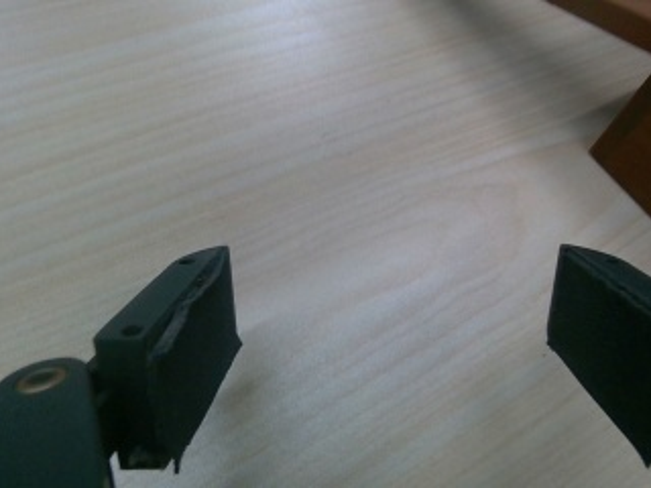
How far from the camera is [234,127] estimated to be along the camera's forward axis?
16.1cm

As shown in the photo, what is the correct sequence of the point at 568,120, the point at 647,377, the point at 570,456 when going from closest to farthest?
the point at 647,377, the point at 570,456, the point at 568,120

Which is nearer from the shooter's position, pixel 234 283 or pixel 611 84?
pixel 234 283

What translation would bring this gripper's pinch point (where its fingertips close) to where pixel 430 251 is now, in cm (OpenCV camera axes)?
(1.7, -0.5, 2.6)

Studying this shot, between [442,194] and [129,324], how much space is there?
11.2cm

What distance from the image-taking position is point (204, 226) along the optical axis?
0.142 m

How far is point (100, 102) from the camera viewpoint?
0.542ft

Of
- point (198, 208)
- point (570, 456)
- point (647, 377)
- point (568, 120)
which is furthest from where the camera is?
point (568, 120)

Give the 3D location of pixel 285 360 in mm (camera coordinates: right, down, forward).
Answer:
(-11, 33, 124)

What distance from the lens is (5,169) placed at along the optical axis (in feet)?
0.493

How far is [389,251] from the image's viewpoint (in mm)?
139

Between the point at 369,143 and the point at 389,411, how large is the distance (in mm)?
91

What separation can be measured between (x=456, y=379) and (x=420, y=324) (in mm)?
18

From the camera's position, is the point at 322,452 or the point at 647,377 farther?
the point at 322,452

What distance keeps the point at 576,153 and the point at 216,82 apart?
139mm

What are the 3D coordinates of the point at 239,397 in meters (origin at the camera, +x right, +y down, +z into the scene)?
(-0.023, 0.041, 0.119)

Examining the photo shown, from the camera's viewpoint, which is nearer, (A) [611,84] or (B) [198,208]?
(B) [198,208]

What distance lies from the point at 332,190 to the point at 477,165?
0.053 metres

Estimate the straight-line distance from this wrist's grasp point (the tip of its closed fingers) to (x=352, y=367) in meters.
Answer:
0.030

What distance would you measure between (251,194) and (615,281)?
0.108 meters

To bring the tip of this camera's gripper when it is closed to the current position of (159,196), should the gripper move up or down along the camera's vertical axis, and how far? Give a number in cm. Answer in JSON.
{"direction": "up", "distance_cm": 2.3}

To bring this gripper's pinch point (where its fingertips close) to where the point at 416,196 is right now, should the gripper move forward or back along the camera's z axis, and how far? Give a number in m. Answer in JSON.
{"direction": "forward", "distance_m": 0.036}

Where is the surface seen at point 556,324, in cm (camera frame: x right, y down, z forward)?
(5.0, 1.7, 9.3)

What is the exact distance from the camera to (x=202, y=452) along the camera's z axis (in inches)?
4.45

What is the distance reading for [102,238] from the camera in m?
0.139

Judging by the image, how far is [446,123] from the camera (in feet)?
0.538

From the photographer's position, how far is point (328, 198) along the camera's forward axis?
0.148 meters
